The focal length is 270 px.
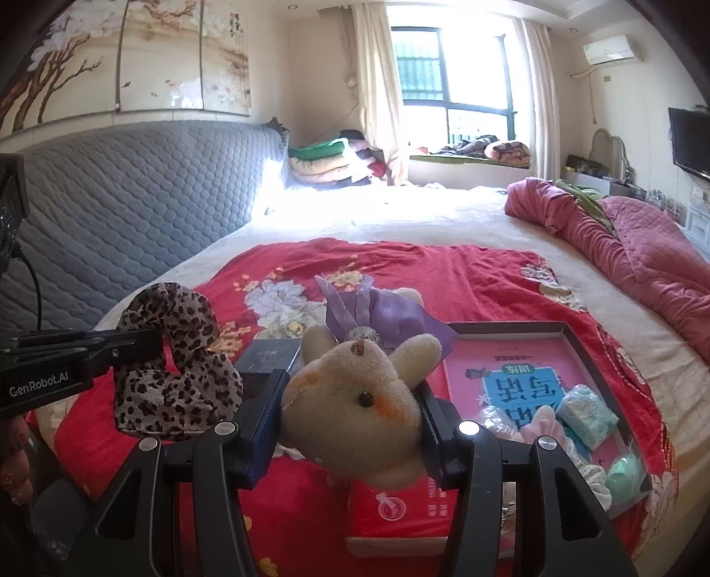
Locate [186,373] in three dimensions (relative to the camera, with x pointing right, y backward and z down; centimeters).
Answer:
(-9.3, -13.2, 4.0)

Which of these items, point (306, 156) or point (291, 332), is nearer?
point (291, 332)

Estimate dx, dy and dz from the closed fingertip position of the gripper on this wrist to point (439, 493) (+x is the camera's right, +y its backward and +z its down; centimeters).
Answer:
(5.4, -0.2, 7.9)

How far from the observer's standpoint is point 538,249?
678mm

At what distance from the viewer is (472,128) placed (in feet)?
9.05

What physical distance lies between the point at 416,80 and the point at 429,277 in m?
3.52

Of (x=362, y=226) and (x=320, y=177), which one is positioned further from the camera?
(x=320, y=177)

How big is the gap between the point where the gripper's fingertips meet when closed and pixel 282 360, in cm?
17.8

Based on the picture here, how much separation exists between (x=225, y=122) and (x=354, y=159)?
3.252 feet

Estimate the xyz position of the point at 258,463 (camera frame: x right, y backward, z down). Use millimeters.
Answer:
(-27, -68, 47)

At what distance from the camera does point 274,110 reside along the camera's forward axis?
1871 millimetres

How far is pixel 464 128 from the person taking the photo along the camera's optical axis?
2.79 metres

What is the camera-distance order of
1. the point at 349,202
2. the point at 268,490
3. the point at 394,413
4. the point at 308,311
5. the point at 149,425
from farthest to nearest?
the point at 349,202 > the point at 308,311 > the point at 268,490 > the point at 149,425 > the point at 394,413

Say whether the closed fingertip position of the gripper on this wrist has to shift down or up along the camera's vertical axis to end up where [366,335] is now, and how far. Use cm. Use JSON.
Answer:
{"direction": "up", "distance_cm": 2.4}

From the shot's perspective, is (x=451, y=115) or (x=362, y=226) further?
(x=451, y=115)

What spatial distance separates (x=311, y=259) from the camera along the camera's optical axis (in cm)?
67.4

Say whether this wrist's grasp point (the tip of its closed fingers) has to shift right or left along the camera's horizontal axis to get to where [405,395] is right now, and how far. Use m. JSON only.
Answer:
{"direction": "right", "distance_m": 0.017}

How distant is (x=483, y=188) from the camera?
186.4 centimetres

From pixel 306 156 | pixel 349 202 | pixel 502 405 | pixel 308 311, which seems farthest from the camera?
pixel 306 156

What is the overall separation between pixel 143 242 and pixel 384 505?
2.988 ft

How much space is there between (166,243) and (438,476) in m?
0.98

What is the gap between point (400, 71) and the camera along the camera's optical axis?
253.3 cm

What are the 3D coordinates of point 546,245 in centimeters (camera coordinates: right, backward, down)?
(63.2, -70.2, -18.8)

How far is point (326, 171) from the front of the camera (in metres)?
1.79

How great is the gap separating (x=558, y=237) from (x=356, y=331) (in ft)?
3.41

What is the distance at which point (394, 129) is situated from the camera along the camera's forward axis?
221.4cm

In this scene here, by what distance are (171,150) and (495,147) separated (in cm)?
296.0
